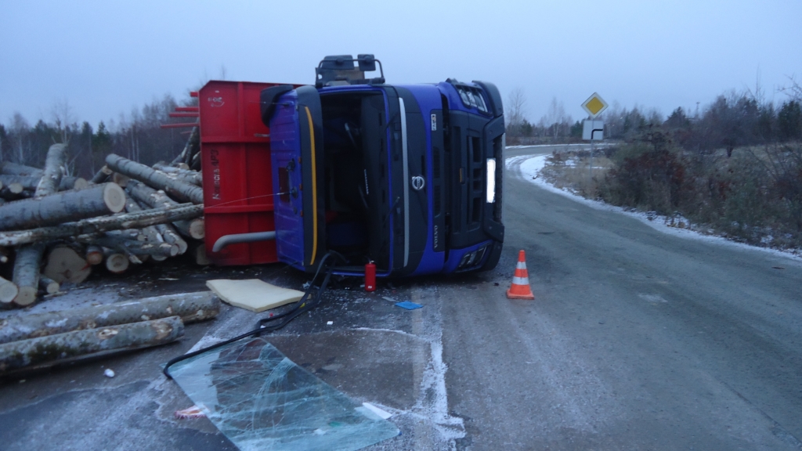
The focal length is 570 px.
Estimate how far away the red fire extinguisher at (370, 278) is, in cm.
693.6
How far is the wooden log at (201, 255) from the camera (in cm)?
829.7
